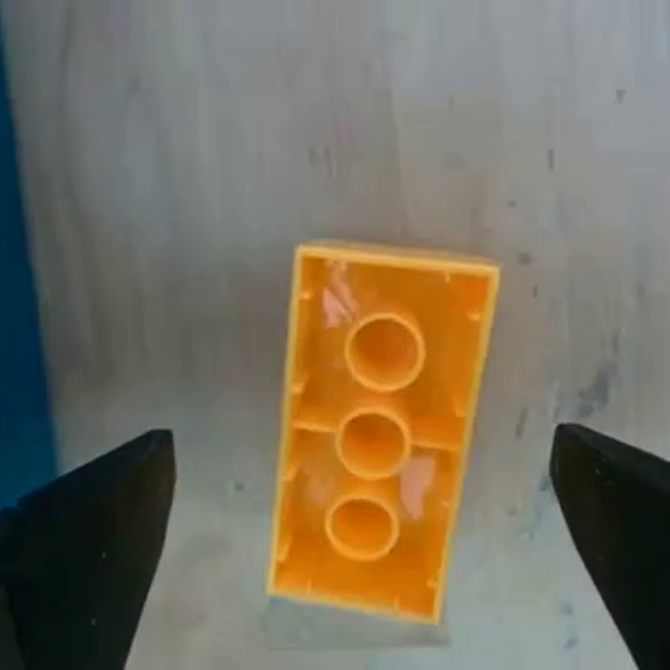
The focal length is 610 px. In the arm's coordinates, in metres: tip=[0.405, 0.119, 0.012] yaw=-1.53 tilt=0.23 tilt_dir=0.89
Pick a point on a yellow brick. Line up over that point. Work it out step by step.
Yellow brick: pixel (378, 456)
Spot straight below the gripper: (360, 446)
Offset right in the picture ≈ 0.003 m
Offset up in the picture ≈ 0.002 m
Picture right, in the arm's axes = (cos(yaw), sin(yaw)) = (cos(-1.53), sin(-1.53)) = (0.041, -0.999)
Picture up, in the arm's axes = (-sin(yaw), cos(yaw)) = (0.999, 0.041)
Move = offset right · picture right + offset up · picture up = 0.003 · (0.041, -0.999) + 0.002 · (0.999, 0.041) = (0.002, -0.003) m
New position = tip + move = (0.405, 0.119) + (0.002, -0.003) = (0.407, 0.116) m
Distance to move = √(0.002² + (-0.003)²) = 0.004 m
Already lined up (within 0.02 m)? 0.004 < 0.02, so yes
